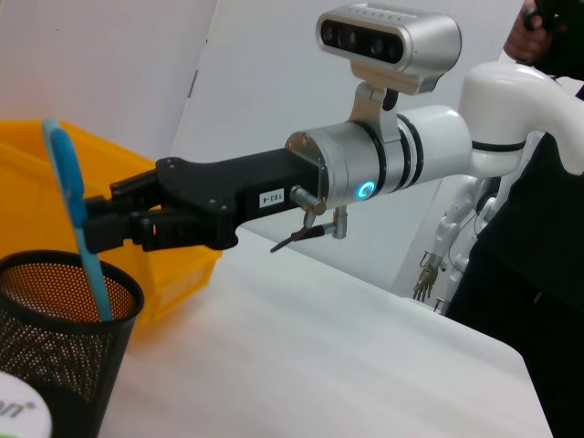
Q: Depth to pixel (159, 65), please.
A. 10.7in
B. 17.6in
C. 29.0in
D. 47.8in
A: C. 29.0in
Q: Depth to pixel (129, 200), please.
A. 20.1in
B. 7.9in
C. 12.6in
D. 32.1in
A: C. 12.6in
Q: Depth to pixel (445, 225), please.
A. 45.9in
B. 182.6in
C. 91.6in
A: C. 91.6in
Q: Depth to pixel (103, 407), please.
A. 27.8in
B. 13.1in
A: B. 13.1in
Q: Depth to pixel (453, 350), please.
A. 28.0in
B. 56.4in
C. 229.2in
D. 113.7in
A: A. 28.0in
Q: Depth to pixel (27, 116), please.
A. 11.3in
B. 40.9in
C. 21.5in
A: C. 21.5in
